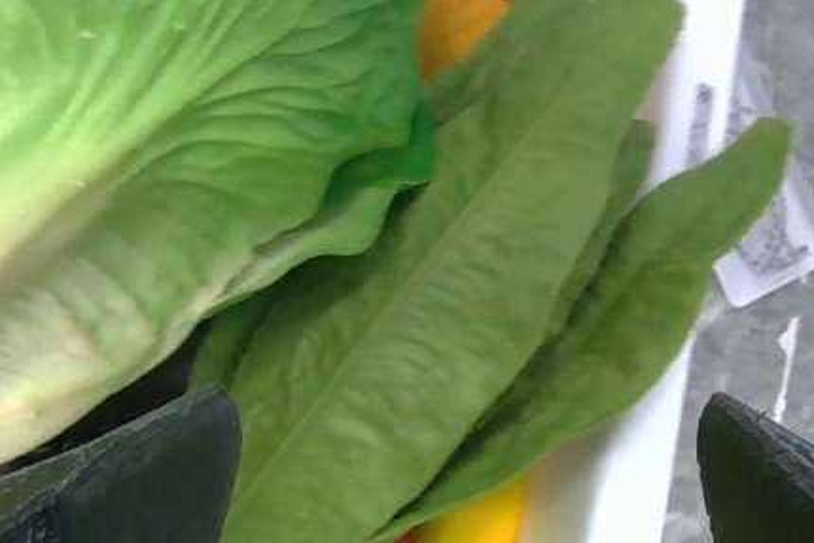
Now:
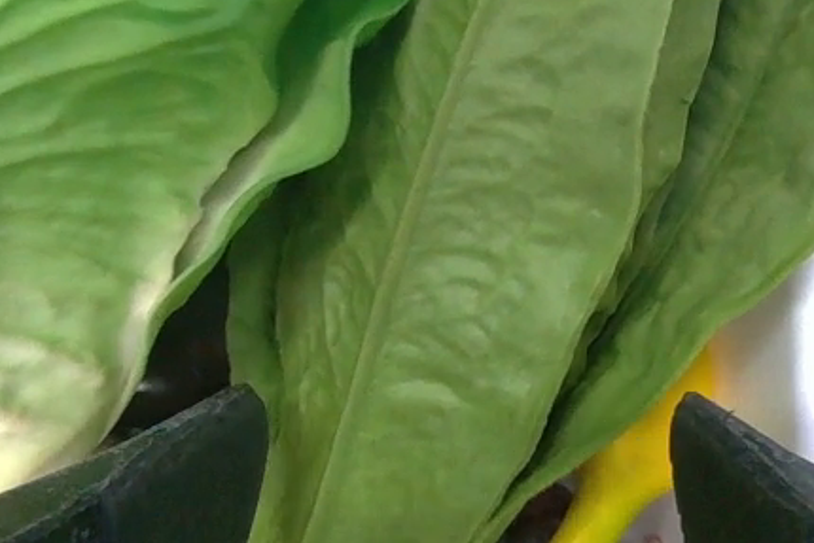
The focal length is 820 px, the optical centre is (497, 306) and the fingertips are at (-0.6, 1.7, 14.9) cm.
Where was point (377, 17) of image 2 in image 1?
[407, 183]
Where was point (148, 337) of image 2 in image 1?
[190, 327]
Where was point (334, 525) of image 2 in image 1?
[249, 516]
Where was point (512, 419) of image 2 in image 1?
[415, 463]
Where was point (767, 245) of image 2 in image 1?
[599, 401]
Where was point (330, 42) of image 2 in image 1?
[366, 187]
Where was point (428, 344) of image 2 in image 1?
[372, 396]
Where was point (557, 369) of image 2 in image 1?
[457, 436]
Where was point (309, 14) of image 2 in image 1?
[351, 167]
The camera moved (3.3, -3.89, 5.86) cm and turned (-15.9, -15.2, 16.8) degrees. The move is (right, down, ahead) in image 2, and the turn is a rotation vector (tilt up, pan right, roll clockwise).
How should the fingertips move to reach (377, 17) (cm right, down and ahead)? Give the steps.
Match in image 1: (407, 183)
Lens distortion: small
Corrected for the turn = (407, 183) rotated by (15.9, 15.2, -16.8) degrees = (556, -62)
Parallax in x = 556 - 377 = 179 px
Pixels from centre = 556 - 497 = 59 px
Depth = (focal length · move right - pixels from centre · move ahead) / parallax = (820 · 3.3 - 59 · 5.86) / 179 = (2706 - 345.74) / 179 = 2360.26 / 179 = 13.2 cm
Right of the camera = (x - centre x) · depth / focal length = (377 - 497) · 13.2 / 820 = -1.9 cm
Down from the camera = (y - centre y) · depth / focal length = (17 - 306) · 13.2 / 820 = -4.7 cm
From the fingertips = (right, down, depth) - fingertips = (-1.9, -4.7, 13.2) - (-0.6, 1.7, 14.9) = (-1.3, -6.4, -1.7) cm
Between the fingers? no
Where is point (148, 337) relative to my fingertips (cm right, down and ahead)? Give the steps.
Match in image 1: (190, 327)
Lens distortion: small
Corrected for the turn = (190, 327) rotated by (15.9, 15.2, -16.8) degrees = (401, 157)
Parallax in x = 401 - 148 = 253 px
Pixels from centre = 401 - 497 = -96 px
Depth = (focal length · move right - pixels from centre · move ahead) / parallax = (820 · 3.3 - (-96) · 5.86) / 253 = (2706 - (-562.56)) / 253 = 3268.56 / 253 = 12.9 cm
Right of the camera = (x - centre x) · depth / focal length = (148 - 497) · 12.9 / 820 = -5.5 cm
Down from the camera = (y - centre y) · depth / focal length = (337 - 306) · 12.9 / 820 = 0.5 cm
From the fingertips = (right, down, depth) - fingertips = (-5.5, 0.5, 12.9) - (-0.6, 1.7, 14.9) = (-4.9, -1.2, -2.0) cm
Between the fingers? no
